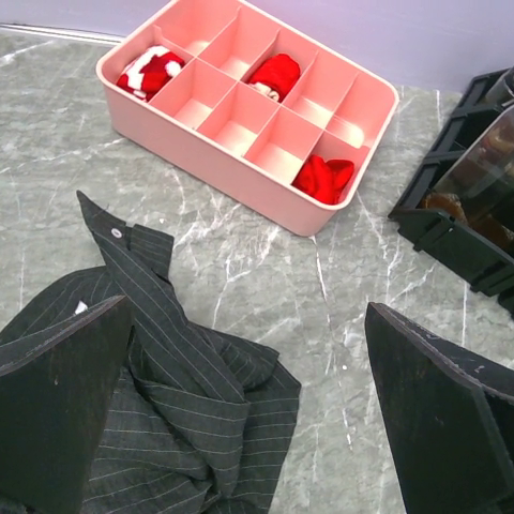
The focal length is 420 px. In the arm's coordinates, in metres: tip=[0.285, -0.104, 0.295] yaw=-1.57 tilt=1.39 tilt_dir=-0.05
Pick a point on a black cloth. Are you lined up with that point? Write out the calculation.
Black cloth: at (170, 397)
Going straight down, the gripper lands at: (192, 399)
Gap right in the image ≈ -0.016 m
Gap up in the image ≈ 0.000 m
Image right, in the arm's axes = (cos(yaw), sin(yaw)) = (cos(-1.57), sin(-1.57)) = (0.001, -1.000)
Image up, in the arm's axes = (-sin(yaw), cos(yaw)) = (1.000, 0.001)
Move = gap right × image right + gap up × image up = -0.016 × (0.001, -1.000) + 0.000 × (1.000, 0.001) = (0.000, 0.016) m
Target = tip + move = (0.285, -0.104) + (0.000, 0.016) = (0.285, -0.088) m
Distance to move = √(0.000² + 0.016²) = 0.016 m
Lined up (within 0.02 m)? 0.016 < 0.02, so yes
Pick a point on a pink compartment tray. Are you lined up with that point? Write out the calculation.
Pink compartment tray: at (235, 161)
Going straight down, the gripper lands at: (192, 399)
Gap right in the image ≈ 0.022 m
Gap up in the image ≈ 0.242 m
Image right, in the arm's axes = (cos(yaw), sin(yaw)) = (cos(-1.57), sin(-1.57)) = (0.001, -1.000)
Image up, in the arm's axes = (-sin(yaw), cos(yaw)) = (1.000, 0.001)
Move = gap right × image right + gap up × image up = 0.022 × (0.001, -1.000) + 0.242 × (1.000, 0.001) = (0.242, -0.022) m
Target = tip + move = (0.285, -0.104) + (0.242, -0.022) = (0.527, -0.126) m
Distance to move = √(0.242² + (-0.022)²) = 0.243 m
Lined up (within 0.02 m)? 0.243 ≥ 0.02, so no
